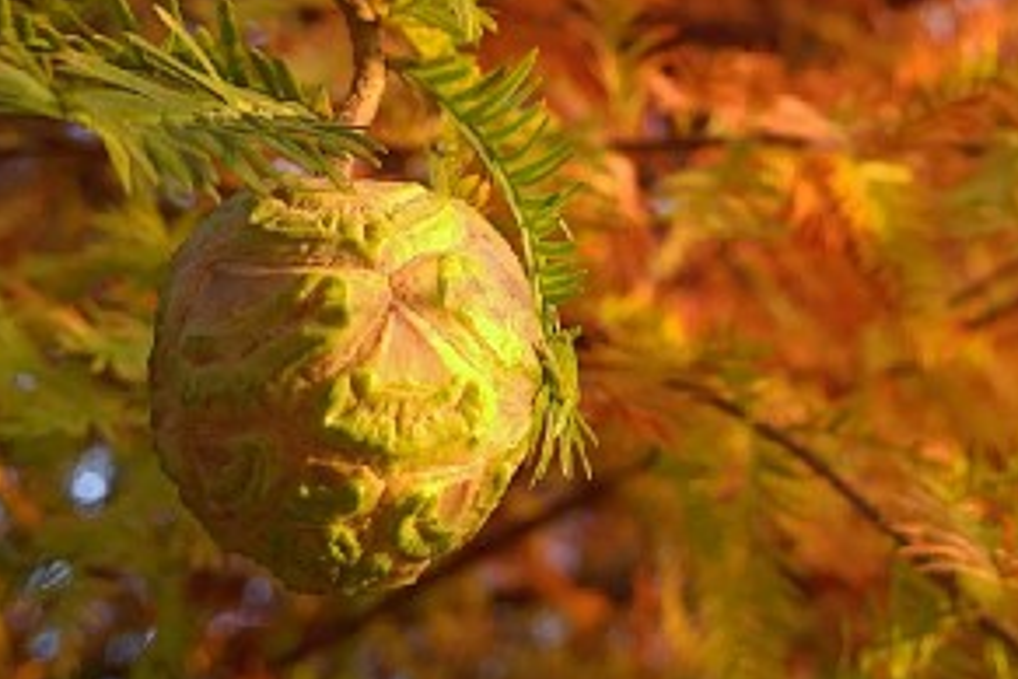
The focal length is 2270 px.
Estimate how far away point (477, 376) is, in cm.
15.0
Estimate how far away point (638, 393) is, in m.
0.206
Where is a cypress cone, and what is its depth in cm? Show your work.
Position in the image: (344, 379)
Endpoints: (313, 589), (376, 183)
Size in pixels = √((376 − 313)² + (589 − 183)²) = 411 px
Real size ≈ 2.7 cm
Distance from the camera = focal length × real size / size in pixels = 2270 × 2.7 / 411 = 14.9 cm
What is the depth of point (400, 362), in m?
0.147
